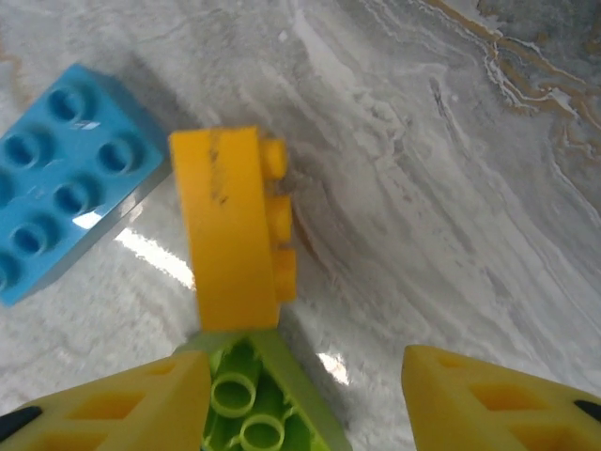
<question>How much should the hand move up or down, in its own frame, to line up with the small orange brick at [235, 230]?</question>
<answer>3.5 cm up.</answer>
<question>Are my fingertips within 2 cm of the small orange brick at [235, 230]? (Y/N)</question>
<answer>N.</answer>
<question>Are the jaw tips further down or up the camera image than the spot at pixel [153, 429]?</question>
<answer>Up.</answer>
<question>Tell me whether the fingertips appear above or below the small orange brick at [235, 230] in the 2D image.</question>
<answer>Below.</answer>
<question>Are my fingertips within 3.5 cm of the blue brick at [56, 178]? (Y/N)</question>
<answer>N.</answer>
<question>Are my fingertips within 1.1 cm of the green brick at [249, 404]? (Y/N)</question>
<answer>N.</answer>
